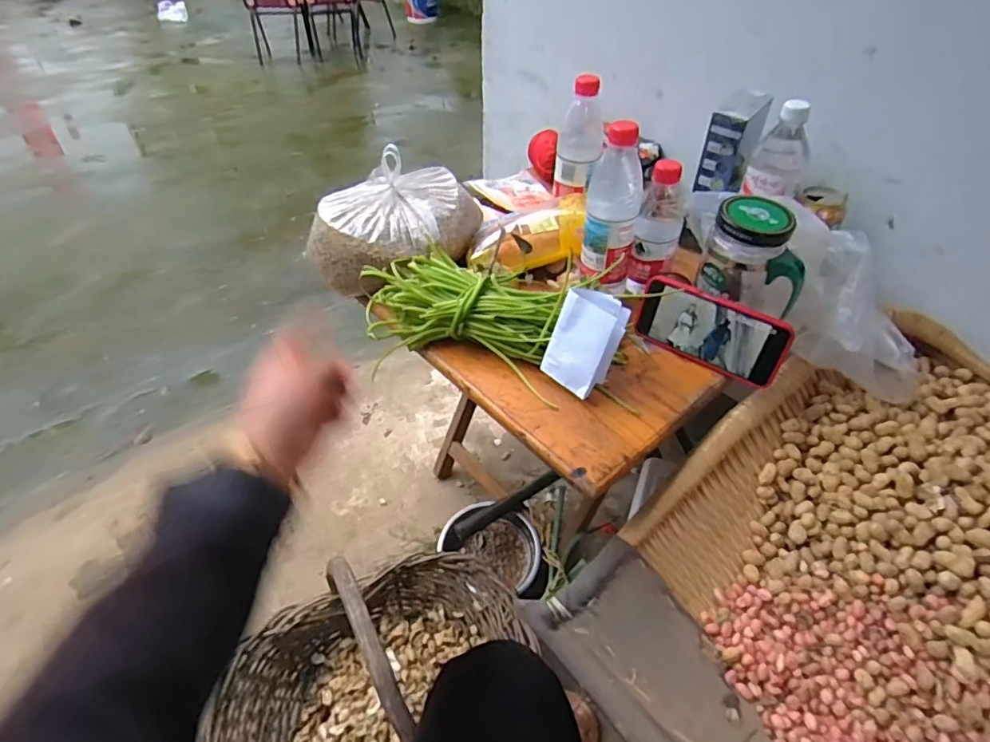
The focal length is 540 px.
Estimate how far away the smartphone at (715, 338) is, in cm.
62.5
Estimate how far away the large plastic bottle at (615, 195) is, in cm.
65.5
